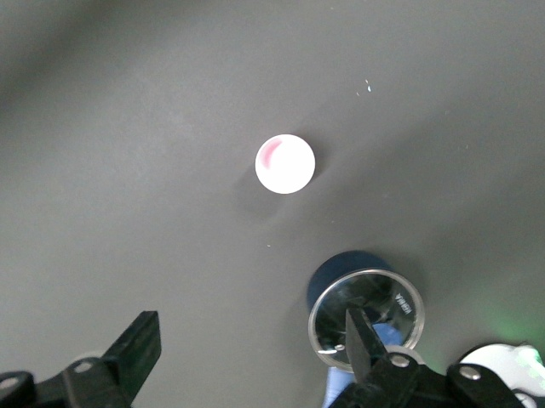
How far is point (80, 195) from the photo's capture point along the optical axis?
499 mm

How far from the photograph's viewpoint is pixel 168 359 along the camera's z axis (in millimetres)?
574

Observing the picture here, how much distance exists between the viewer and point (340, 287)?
47.7 centimetres

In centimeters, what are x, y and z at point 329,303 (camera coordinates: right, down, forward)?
(8.1, 14.3, 48.9)

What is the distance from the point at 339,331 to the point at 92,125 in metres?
0.484

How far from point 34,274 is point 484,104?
29.68 inches

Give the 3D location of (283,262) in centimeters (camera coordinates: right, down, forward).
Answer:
(1.4, 9.0, 54.4)

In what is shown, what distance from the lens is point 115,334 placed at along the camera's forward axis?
21.93 inches

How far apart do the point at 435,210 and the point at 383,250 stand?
0.106 m

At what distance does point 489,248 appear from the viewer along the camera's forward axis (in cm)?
55.8

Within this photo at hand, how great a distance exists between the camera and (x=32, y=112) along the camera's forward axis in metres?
0.467

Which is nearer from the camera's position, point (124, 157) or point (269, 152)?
point (269, 152)

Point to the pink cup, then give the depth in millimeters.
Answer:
[284, 163], 430 millimeters

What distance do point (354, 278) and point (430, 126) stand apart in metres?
0.260

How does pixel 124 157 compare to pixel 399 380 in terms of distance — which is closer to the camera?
pixel 399 380

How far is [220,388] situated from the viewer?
1.950 ft

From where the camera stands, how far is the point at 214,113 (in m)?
0.481

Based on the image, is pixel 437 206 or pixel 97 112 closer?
pixel 97 112
